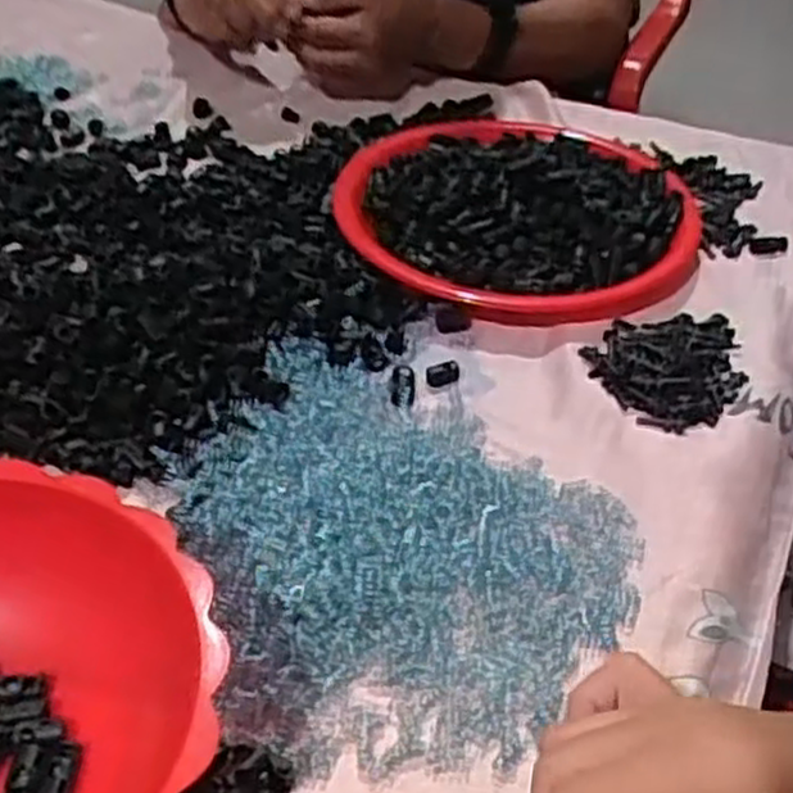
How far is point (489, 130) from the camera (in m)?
0.690
